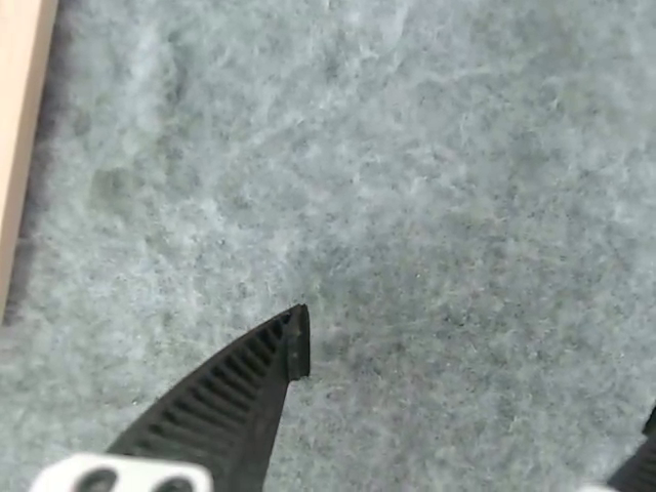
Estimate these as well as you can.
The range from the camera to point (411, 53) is 138 millimeters.
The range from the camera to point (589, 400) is 156 millimeters.
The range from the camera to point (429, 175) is 142 millimeters.
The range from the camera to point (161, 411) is 86 millimeters.
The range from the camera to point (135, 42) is 127 millimeters.
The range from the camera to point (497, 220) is 146 millimeters.
